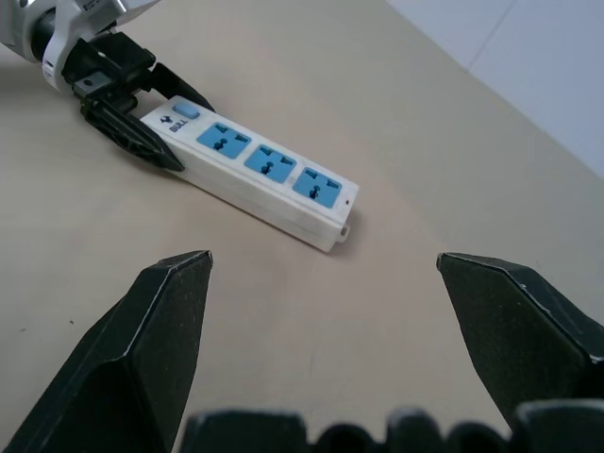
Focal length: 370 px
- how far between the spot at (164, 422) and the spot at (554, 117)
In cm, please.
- 61.1 centimetres
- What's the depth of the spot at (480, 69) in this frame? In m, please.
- 0.562 metres
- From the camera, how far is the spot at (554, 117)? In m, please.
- 0.509 metres
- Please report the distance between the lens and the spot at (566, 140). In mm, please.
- 504 millimetres
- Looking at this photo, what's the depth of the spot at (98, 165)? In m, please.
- 0.287 metres
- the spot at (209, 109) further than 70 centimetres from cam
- no
